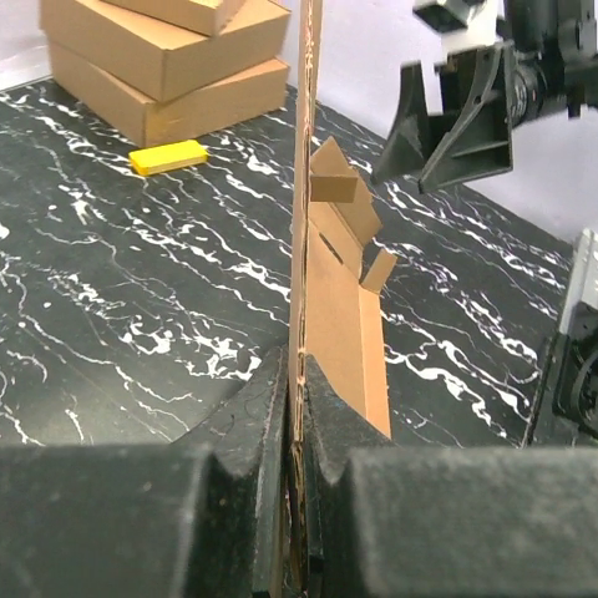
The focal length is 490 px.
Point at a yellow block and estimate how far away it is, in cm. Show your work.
Position in the image: (162, 158)
Opposite edges: (132, 165), (204, 148)
Size in the image = √((204 − 132)² + (165 − 148)²) = 74 px
Actual size ≈ 9.1 cm
Distance = focal length × actual size / size in the image = 490 × 9.1 / 74 = 60.3 cm
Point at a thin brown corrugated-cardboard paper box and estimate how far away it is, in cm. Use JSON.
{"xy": [167, 61], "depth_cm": 51.5}
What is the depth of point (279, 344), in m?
0.453
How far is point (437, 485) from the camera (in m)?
0.032
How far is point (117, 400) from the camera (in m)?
0.375
